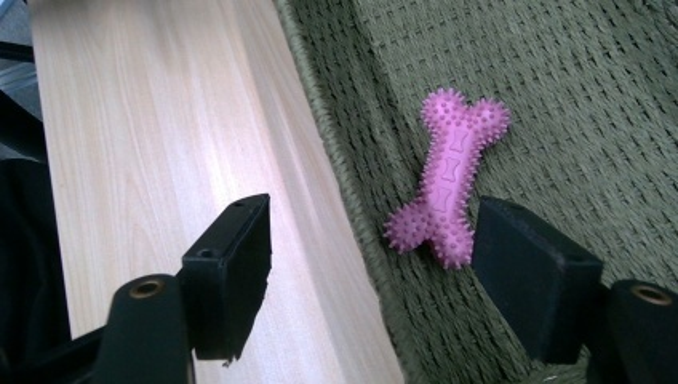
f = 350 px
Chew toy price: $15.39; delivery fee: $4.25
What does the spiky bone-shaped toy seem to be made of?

Rubber or soft plastic

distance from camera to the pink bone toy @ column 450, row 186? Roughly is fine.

0.22 m.

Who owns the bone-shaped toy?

The photo doesn't show who owns it, so I can't tell.

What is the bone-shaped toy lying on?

A green woven surface

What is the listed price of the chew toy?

The chew toy is listed at $15.39.

